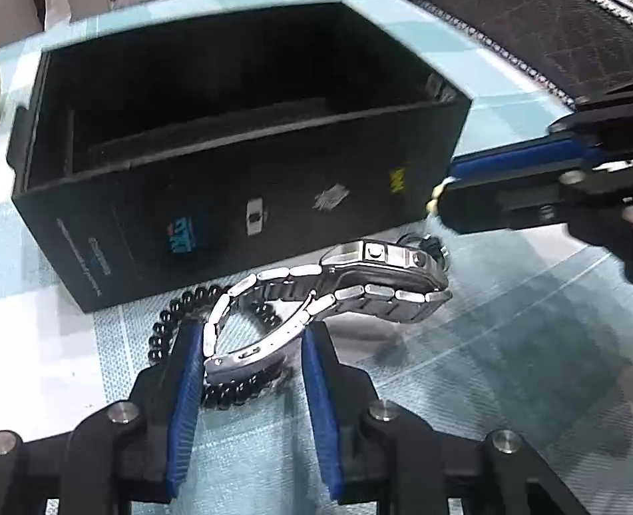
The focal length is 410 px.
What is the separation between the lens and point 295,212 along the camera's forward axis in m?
0.159

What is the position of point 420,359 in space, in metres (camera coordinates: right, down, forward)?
(0.044, 0.042, 0.162)

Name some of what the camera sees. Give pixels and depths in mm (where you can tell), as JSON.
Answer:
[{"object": "black bead bracelet", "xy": [161, 329]}, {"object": "steel watch", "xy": [318, 293], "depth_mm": 131}]

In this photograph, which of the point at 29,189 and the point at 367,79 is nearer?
the point at 29,189

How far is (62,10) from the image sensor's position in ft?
2.792

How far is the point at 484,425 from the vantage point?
14.7cm

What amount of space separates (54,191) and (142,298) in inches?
2.82

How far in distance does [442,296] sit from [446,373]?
0.153ft

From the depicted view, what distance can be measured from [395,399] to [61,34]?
1.451 ft

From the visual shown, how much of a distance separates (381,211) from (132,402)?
0.450 ft

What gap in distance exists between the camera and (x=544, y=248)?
0.207 m

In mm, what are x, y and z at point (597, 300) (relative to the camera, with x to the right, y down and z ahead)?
(160, 26, 191)

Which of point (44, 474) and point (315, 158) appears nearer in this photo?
point (44, 474)

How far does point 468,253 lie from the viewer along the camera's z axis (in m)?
0.199

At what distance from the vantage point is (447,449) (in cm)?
7.8

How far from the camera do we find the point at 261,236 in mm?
163

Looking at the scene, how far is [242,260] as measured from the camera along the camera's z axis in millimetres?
169

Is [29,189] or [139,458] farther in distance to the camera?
[29,189]
